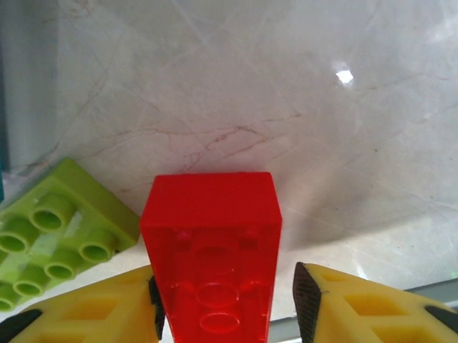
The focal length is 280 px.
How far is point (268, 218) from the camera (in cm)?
6.2
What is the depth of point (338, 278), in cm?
7.7
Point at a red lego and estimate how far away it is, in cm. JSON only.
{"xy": [210, 226], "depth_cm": 6.2}
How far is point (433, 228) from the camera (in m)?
0.096
